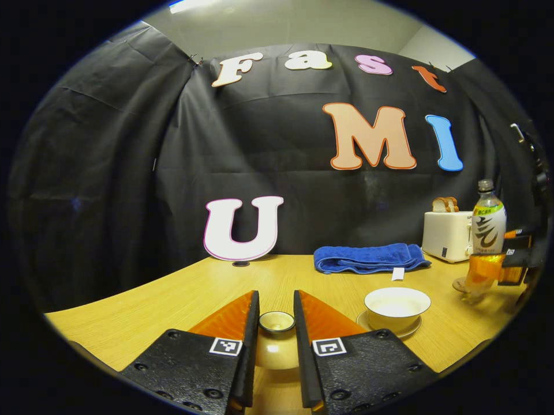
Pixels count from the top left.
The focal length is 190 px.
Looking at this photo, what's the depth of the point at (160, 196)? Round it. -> Around 61 cm.
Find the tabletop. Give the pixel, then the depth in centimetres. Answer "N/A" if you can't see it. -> (185, 299), 28 cm
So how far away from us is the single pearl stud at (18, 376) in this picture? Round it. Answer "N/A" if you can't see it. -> N/A
